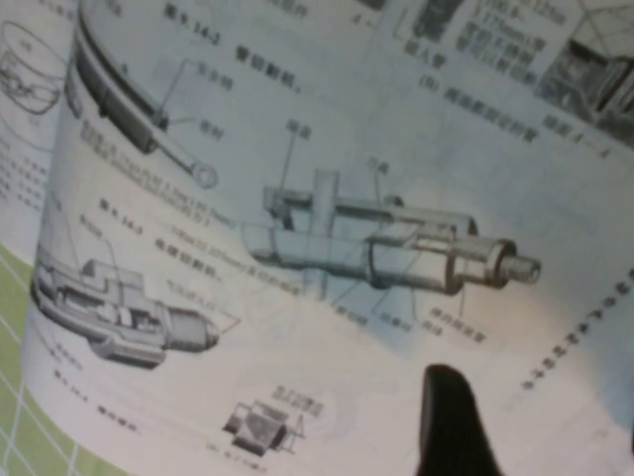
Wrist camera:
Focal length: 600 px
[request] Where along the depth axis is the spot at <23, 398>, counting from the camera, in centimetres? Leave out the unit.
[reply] 29.6
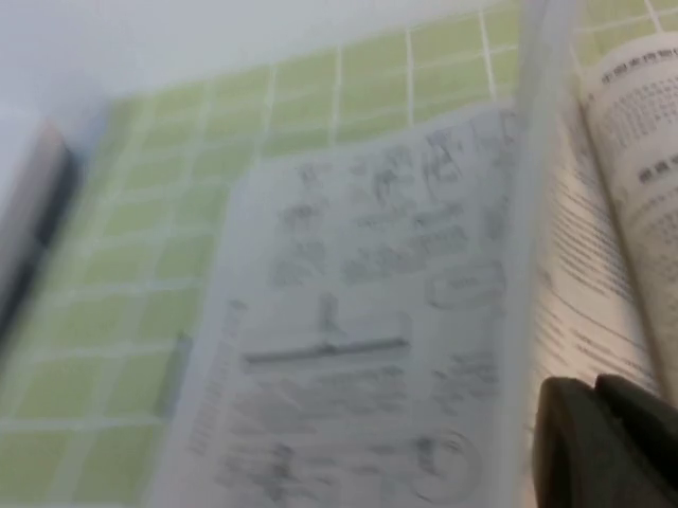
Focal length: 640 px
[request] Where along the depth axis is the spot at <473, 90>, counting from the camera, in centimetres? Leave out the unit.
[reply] 43.0
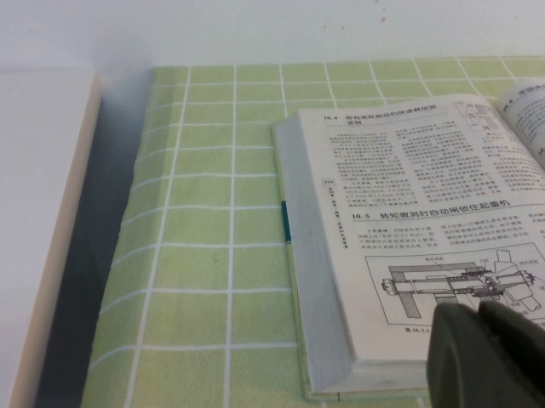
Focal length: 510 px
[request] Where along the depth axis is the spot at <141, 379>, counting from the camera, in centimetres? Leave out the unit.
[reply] 28.3
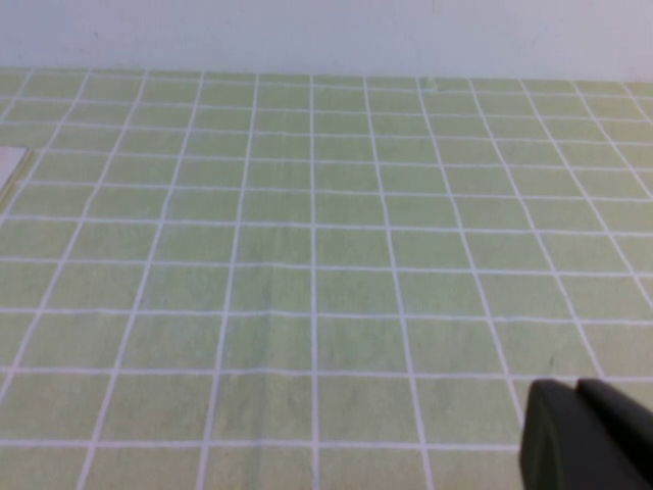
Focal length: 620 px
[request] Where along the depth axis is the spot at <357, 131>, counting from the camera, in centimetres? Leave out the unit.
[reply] 49.0
